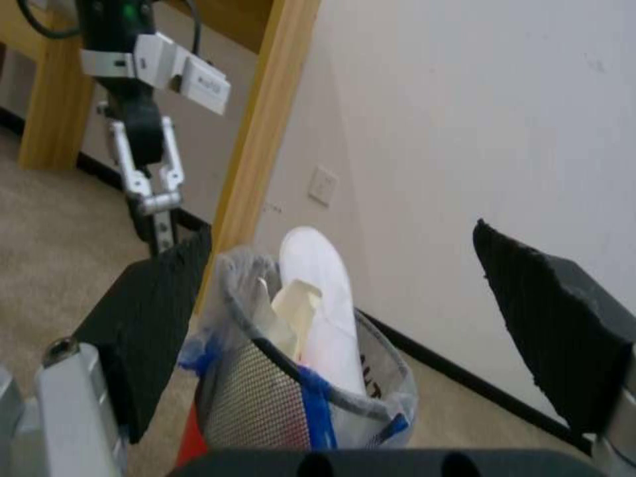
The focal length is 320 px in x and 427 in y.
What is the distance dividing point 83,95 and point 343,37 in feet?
3.165

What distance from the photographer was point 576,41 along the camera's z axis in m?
1.102

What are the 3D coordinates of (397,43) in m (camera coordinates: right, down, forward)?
(0.281, -0.532, 1.138)

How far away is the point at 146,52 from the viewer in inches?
9.00

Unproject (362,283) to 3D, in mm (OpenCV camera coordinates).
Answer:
(169, 118, 1266)

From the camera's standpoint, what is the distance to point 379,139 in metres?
1.199

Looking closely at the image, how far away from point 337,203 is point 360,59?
1.314ft

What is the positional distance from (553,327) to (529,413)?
4.892 ft

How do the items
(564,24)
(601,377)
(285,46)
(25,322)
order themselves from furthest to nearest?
(564,24)
(285,46)
(25,322)
(601,377)

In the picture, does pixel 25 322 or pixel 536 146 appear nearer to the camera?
pixel 25 322

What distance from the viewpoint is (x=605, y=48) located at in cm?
110.1

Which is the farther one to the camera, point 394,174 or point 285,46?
point 394,174

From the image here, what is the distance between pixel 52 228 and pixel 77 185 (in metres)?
0.365

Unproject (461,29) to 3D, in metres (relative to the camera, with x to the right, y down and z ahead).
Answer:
(0.498, -0.561, 1.117)

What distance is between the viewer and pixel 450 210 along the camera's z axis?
3.996 ft

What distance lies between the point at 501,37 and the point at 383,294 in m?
0.803

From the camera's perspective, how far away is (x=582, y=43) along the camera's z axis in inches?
43.39

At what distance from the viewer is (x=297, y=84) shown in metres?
1.129

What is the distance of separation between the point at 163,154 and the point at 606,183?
1494mm

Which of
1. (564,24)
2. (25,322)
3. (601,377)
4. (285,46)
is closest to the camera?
(601,377)

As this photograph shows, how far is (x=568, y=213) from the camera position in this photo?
1.192 metres

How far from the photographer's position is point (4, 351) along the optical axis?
473mm

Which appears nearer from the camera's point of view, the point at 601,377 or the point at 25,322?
the point at 601,377
